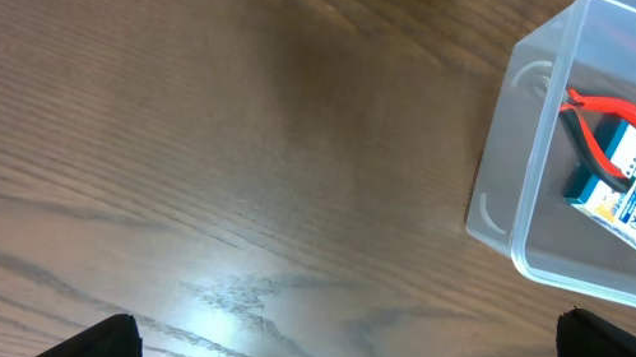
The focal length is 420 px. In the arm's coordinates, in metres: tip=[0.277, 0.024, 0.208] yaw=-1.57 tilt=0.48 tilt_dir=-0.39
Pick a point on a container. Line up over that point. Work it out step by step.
Container: at (635, 47)
Going straight down, the gripper lands at: (305, 223)
Gap right in the image ≈ 0.239 m
Gap up in the image ≈ 0.133 m
Image right, in the arm's axes = (cos(yaw), sin(yaw)) = (cos(-1.57), sin(-1.57)) = (0.001, -1.000)
Image up, in the arm's axes = (-sin(yaw), cos(yaw)) = (1.000, 0.001)
Move = gap right × image right + gap up × image up = 0.239 × (0.001, -1.000) + 0.133 × (1.000, 0.001) = (0.133, -0.239) m
New position = tip + move = (0.277, 0.024) + (0.133, -0.239) = (0.410, -0.215) m
Length of the move = √(0.133² + (-0.239)²) = 0.274 m
Lined up before moving (within 0.02 m)? 0.274 ≥ 0.02, so no
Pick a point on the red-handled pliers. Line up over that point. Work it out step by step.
Red-handled pliers: at (609, 106)
Going straight down, the gripper lands at: (305, 223)
Gap right in the image ≈ 0.248 m
Gap up in the image ≈ 0.095 m
Image right, in the arm's axes = (cos(yaw), sin(yaw)) = (cos(-1.57), sin(-1.57)) = (0.001, -1.000)
Image up, in the arm's axes = (-sin(yaw), cos(yaw)) = (1.000, 0.001)
Move = gap right × image right + gap up × image up = 0.248 × (0.001, -1.000) + 0.095 × (1.000, 0.001) = (0.095, -0.248) m
New position = tip + move = (0.277, 0.024) + (0.095, -0.248) = (0.372, -0.224) m
Length of the move = √(0.095² + (-0.248)²) = 0.266 m
Lined up before moving (within 0.02 m)? 0.266 ≥ 0.02, so no
